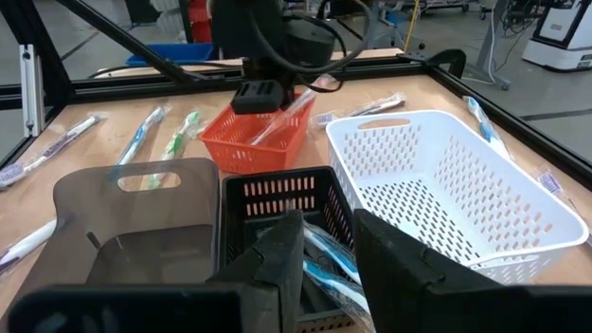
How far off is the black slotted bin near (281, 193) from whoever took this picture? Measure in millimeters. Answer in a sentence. From the viewpoint of this photo, the black slotted bin near (281, 193) is 322mm away.
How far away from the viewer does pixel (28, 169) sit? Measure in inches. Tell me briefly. From the viewpoint of this photo, pixel (28, 169) is 15.9in away.
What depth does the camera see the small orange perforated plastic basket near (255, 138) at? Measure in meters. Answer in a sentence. The camera sees the small orange perforated plastic basket near (255, 138) at a depth of 0.389m.
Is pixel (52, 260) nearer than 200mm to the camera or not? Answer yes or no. no
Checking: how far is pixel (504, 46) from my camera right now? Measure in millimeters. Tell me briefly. The z-distance from the camera to pixel (504, 46) is 2707mm.
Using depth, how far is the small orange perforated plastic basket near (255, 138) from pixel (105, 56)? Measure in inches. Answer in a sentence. Measured point to point, the small orange perforated plastic basket near (255, 138) and pixel (105, 56) are 139.9in apart.
